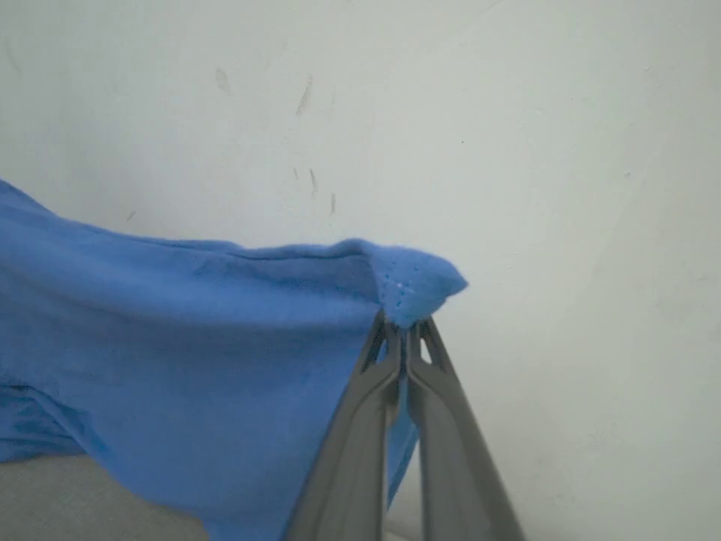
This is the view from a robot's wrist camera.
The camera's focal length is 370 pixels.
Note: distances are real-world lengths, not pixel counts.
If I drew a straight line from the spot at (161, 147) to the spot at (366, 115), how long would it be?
16.4 cm
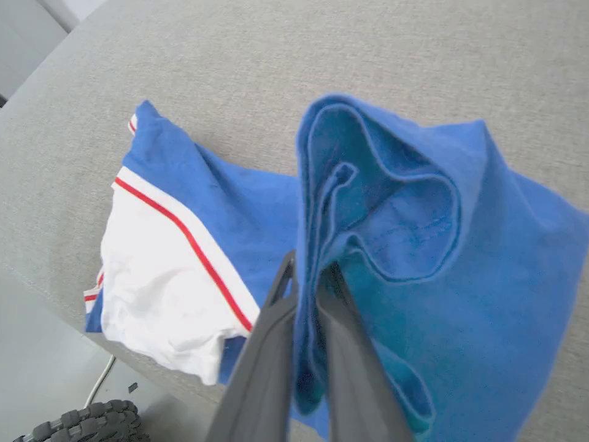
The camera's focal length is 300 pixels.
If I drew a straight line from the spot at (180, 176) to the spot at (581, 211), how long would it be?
25.5 cm
